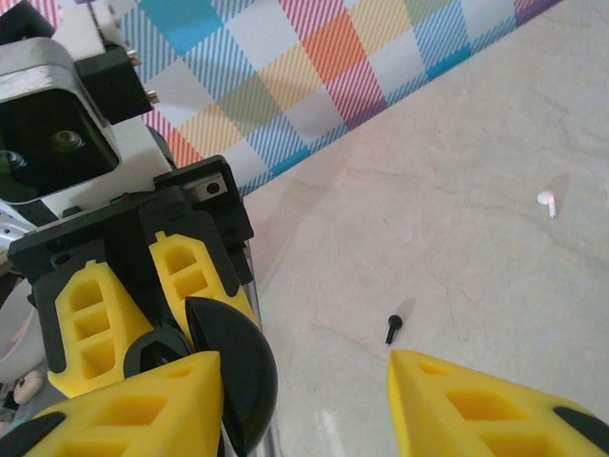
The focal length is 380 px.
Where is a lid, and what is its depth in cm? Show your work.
Position in the image: (233, 371)
Endpoints: (216, 300), (264, 433)
Size in pixels = sqrt((264 - 216)**2 + (433 - 300)**2) = 141 px
Actual size ~ 3.7 cm
Distance from the camera = focal length * actual size / size in pixels = 380 * 3.7 / 141 = 10.0 cm
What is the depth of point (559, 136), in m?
0.448
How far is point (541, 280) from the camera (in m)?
0.364
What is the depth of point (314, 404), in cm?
40.6
